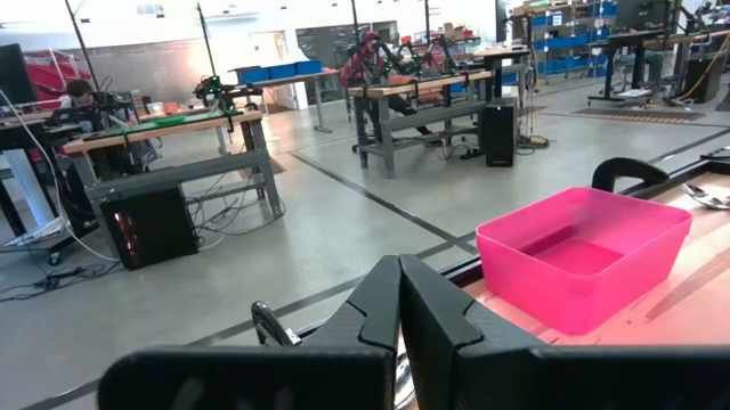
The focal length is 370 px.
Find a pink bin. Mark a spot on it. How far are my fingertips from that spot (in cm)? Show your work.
Where the fingertips would meet: pixel (401, 273), depth ≈ 11.0 cm
Pink bin: pixel (578, 252), depth ≈ 43.6 cm
Forward = object depth - fingertip depth = 43.6 - 11.0 = 32.6 cm
Right of the fingertips ≈ 24.1 cm
Down from the fingertips ≈ 3.3 cm
Distance = sqrt(forward^2 + right^2 + down^2) = sqrt(32.6^2 + 24.1^2 + 3.3^2) = 40.7 cm
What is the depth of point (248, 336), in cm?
170.4
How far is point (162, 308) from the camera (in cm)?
202.3
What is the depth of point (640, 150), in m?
3.349
